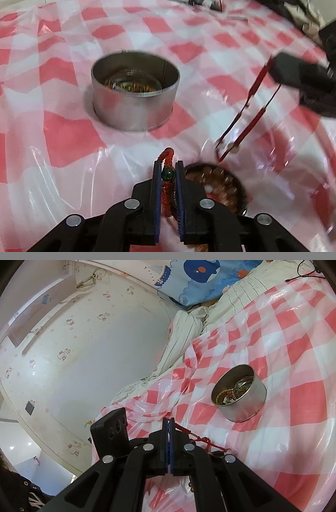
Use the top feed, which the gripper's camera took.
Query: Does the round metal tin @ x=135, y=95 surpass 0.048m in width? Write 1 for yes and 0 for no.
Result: 1
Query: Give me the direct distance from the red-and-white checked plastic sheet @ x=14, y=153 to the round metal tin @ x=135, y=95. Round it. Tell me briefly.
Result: Around 0.12m, point to point.
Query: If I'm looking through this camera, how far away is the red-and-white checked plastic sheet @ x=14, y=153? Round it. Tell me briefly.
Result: About 0.12m from the camera.
